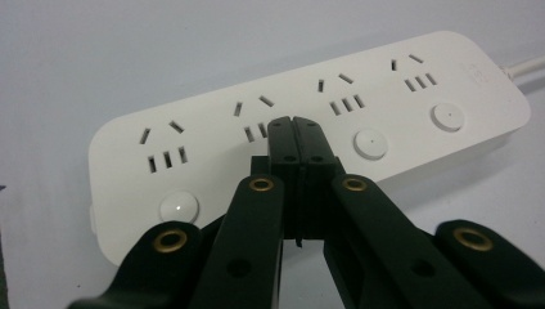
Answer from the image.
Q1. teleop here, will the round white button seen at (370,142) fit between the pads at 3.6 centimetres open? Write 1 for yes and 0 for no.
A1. 1

